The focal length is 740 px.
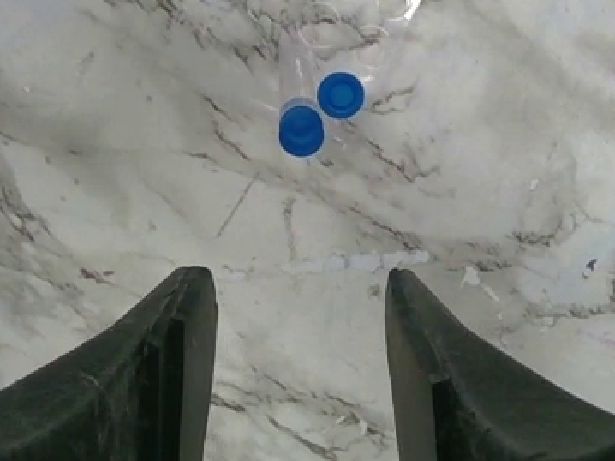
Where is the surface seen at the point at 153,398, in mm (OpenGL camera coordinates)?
(-20, -22, -98)

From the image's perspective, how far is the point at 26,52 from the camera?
298mm

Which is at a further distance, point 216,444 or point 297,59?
point 216,444

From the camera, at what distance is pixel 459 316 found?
0.298 metres

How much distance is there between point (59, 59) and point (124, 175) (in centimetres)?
5.3

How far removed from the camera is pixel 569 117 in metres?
0.277

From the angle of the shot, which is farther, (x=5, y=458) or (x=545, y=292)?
(x=545, y=292)

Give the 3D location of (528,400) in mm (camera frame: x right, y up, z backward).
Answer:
(24, -19, -82)

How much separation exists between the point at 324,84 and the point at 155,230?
0.417 ft

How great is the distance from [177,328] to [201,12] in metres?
0.202

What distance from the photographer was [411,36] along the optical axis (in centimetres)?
27.8

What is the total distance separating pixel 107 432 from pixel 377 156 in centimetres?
22.1

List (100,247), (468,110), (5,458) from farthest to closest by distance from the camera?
(100,247)
(468,110)
(5,458)

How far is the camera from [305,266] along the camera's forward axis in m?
0.301

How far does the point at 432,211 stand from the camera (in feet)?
0.953

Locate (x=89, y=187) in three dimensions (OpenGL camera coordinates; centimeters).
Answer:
(-8.9, 1.8, -30.6)

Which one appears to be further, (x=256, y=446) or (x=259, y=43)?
(x=256, y=446)

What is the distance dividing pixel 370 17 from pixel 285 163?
6.5 centimetres

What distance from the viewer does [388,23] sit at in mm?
278

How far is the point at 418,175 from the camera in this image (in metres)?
0.288

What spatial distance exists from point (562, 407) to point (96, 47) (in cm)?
25.8

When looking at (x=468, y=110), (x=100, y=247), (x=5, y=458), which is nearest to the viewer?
(x=5, y=458)

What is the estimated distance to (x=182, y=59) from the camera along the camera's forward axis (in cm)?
29.1
